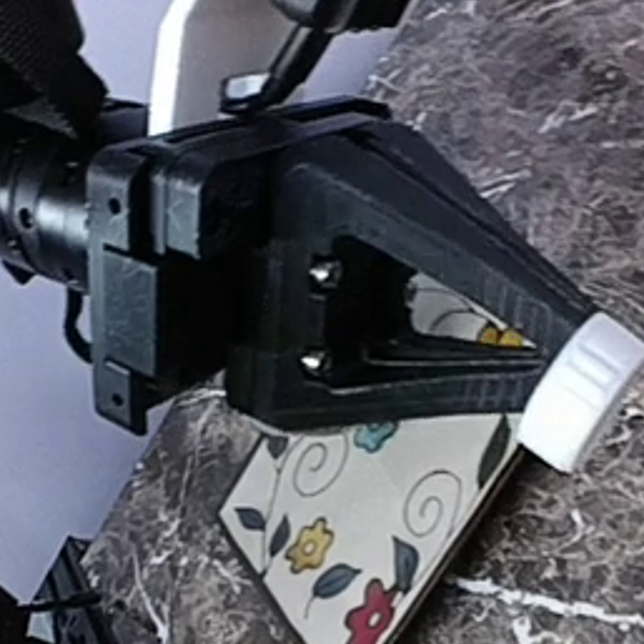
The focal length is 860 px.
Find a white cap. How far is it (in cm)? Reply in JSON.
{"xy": [582, 392], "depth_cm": 15.1}
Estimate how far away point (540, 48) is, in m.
0.54
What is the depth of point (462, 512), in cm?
39.3
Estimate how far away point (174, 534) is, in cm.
64.6
